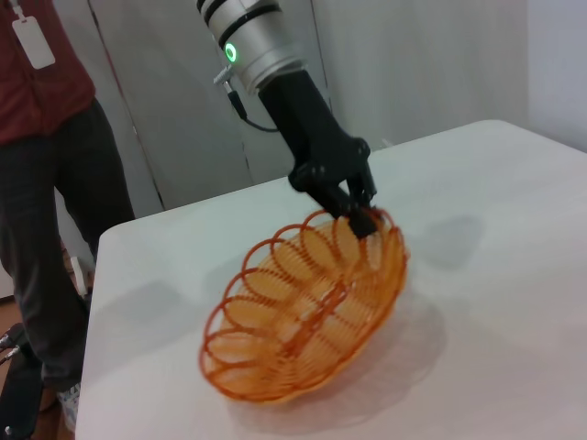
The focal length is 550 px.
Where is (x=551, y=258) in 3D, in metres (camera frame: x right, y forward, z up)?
(0.239, 0.532, -0.035)

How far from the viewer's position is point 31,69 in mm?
1117

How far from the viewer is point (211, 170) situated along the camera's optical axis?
7.126ft

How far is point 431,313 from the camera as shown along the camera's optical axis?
48.7 cm

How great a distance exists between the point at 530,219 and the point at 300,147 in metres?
0.299

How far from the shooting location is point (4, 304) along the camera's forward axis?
2172 millimetres

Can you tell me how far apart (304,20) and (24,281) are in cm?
120.3

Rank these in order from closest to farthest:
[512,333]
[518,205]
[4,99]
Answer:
[512,333], [518,205], [4,99]

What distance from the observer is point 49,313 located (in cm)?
133.6

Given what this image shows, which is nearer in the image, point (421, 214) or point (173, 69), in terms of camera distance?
point (421, 214)

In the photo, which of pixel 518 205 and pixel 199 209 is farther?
pixel 199 209

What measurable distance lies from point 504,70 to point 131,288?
2.164ft

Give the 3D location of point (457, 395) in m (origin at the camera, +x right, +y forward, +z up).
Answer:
(0.113, 0.403, -0.125)

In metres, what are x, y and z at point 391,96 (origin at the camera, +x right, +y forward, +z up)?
(0.234, 1.423, 0.320)

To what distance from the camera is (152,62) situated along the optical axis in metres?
1.917

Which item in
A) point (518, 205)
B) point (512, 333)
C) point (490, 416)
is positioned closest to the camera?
point (490, 416)

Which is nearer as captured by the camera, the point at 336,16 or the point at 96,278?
the point at 96,278

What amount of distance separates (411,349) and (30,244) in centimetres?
103.9

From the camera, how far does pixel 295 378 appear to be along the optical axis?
402 mm

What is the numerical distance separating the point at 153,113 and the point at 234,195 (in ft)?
4.433

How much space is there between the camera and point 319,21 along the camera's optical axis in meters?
1.847

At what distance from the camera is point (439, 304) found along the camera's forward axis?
1.630 feet

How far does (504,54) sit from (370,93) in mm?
716
